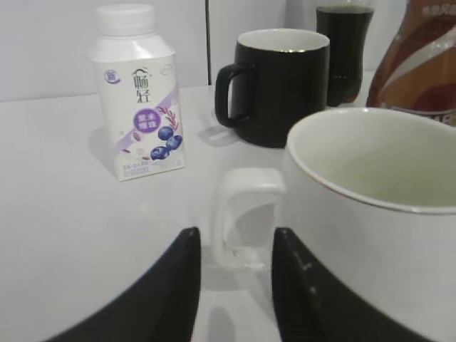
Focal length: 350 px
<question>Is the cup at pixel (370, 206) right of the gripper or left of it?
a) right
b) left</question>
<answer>a</answer>
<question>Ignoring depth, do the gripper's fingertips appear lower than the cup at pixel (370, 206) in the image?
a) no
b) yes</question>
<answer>b</answer>
